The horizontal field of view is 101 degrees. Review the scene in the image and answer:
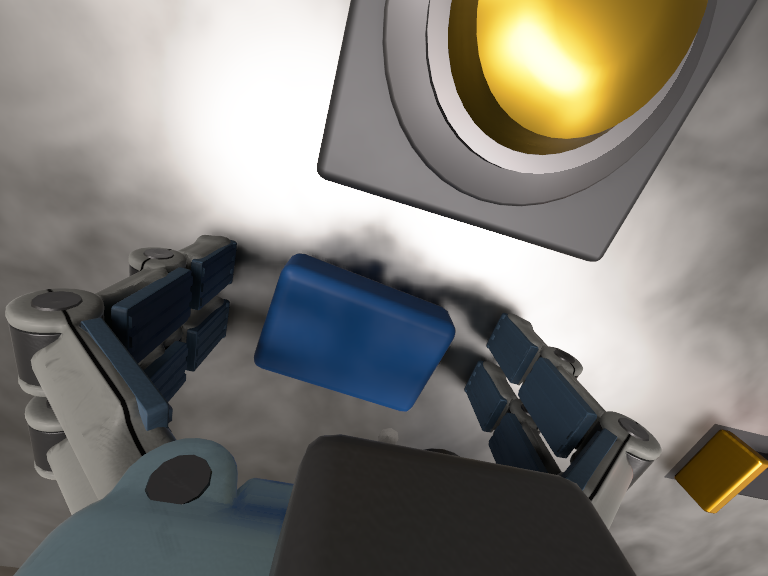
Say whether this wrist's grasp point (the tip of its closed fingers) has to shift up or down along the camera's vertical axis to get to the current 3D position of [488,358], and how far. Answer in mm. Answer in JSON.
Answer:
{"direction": "down", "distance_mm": 19}

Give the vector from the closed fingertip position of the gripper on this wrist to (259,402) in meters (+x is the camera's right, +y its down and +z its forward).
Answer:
(-0.056, 0.043, 0.017)

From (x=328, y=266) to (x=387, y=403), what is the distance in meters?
0.07

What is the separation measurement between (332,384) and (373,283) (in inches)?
1.83

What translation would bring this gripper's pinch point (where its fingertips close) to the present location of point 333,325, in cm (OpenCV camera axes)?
(-1.0, -0.2, -2.6)

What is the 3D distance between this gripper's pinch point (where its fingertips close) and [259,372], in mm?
59

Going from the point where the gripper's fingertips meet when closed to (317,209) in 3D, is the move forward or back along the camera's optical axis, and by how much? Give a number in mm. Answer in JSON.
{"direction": "back", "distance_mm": 22}

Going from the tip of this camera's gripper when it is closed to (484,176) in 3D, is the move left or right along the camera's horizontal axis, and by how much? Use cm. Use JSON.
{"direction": "right", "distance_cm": 4.3}

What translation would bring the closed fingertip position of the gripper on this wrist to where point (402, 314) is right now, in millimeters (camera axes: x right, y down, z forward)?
(16, -6, -26)

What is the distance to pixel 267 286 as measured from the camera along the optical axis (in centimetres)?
13.9

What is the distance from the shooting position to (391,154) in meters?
0.11

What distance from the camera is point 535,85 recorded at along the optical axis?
79 millimetres

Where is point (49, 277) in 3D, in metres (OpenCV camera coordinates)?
(-0.142, -0.004, 0.134)

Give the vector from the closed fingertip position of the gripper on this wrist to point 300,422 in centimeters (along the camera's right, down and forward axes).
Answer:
(-3.6, 5.7, 2.3)

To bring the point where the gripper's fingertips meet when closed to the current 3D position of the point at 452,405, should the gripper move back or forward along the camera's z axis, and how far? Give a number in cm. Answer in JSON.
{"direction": "forward", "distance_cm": 2.2}

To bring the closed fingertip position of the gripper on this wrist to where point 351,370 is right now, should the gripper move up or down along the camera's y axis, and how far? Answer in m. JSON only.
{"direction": "down", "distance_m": 0.018}

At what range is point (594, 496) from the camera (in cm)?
6.6

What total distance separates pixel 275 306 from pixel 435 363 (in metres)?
0.07

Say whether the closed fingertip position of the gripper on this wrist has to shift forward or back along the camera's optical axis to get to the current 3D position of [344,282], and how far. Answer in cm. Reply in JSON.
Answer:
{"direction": "back", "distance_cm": 2.8}

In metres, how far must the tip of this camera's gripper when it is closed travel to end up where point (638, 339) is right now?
0.14
